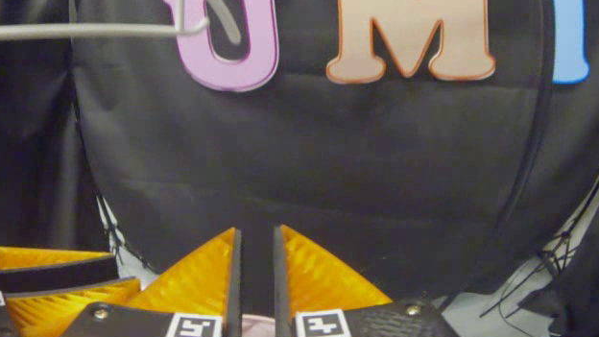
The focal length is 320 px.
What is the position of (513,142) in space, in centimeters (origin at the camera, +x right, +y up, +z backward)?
(48.3, 3.2, -56.5)

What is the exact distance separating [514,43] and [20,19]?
1.13m

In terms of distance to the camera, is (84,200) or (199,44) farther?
(84,200)

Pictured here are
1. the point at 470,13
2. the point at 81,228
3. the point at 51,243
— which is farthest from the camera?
the point at 81,228

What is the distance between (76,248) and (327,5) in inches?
40.84

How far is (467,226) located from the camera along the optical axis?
68.9 centimetres

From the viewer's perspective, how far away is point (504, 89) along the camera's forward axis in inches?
20.28

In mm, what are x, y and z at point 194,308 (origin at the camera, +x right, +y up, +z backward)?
(-31, -53, -86)

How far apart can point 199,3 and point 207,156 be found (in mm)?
407

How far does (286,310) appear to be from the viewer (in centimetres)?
8.6

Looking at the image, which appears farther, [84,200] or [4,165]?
[84,200]

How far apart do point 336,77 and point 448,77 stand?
22.7 cm

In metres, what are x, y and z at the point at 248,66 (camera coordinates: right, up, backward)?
(-0.103, 0.233, -0.581)

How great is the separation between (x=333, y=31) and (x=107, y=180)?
789 mm

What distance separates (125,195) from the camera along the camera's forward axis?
82.0cm

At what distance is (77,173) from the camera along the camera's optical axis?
2.391 ft

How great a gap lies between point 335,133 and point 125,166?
0.58m

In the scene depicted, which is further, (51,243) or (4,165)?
(51,243)

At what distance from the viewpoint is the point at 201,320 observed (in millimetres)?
74

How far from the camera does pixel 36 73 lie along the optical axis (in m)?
0.52

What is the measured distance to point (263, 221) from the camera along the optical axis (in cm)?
77.2

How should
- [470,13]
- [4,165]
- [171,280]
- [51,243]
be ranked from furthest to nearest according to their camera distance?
[51,243]
[4,165]
[470,13]
[171,280]

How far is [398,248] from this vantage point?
75.1 centimetres
